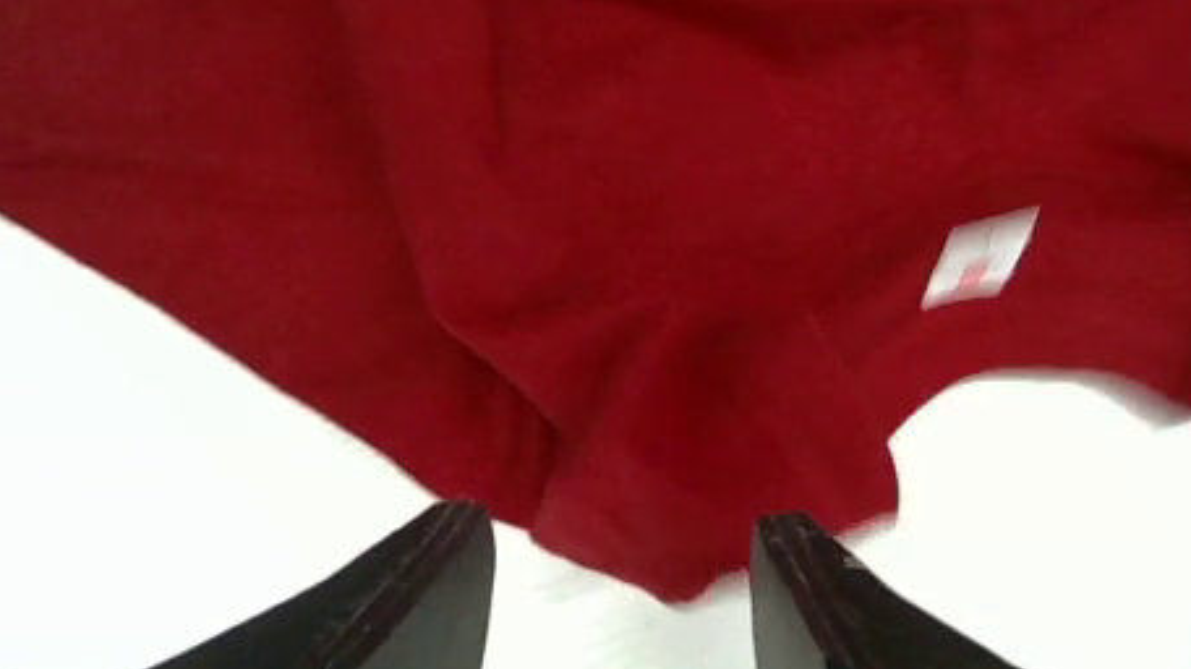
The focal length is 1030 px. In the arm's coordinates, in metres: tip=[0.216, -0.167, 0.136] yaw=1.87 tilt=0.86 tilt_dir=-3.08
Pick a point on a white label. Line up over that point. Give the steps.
White label: at (983, 252)
Going straight down, the gripper lands at: (513, 453)
Gap right in the picture: about 0.133 m
Gap up in the picture: about 0.056 m
Picture right, in the arm's axes = (cos(yaw), sin(yaw)) = (cos(1.87), sin(1.87)) = (-0.295, 0.956)
Picture up, in the arm's axes = (-sin(yaw), cos(yaw)) = (-0.956, -0.295)
Move = gap right * picture right + gap up * picture up = 0.133 * (-0.295, 0.956) + 0.056 * (-0.956, -0.295) = (-0.093, 0.111) m
Goal = tip + move = (0.216, -0.167) + (-0.093, 0.111) = (0.123, -0.056) m
Length of the move = sqrt((-0.093)^2 + 0.111^2) = 0.145 m
Already lined up (within 0.02 m)? 0.145 >= 0.02, so no
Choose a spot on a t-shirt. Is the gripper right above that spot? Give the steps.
T-shirt: at (609, 131)
Going straight down, the gripper lands at: (513, 453)
Gap right in the picture: about 0.023 m
Gap up in the picture: about 0.082 m
Picture right, in the arm's axes = (cos(yaw), sin(yaw)) = (cos(1.87), sin(1.87)) = (-0.295, 0.956)
Picture up, in the arm's axes = (-sin(yaw), cos(yaw)) = (-0.956, -0.295)
Move = gap right * picture right + gap up * picture up = 0.023 * (-0.295, 0.956) + 0.082 * (-0.956, -0.295) = (-0.085, -0.002) m
Goal = tip + move = (0.216, -0.167) + (-0.085, -0.002) = (0.131, -0.169) m
Length of the move = sqrt((-0.085)^2 + (-0.002)^2) = 0.085 m
Lined up (within 0.02 m)? 0.085 >= 0.02, so no
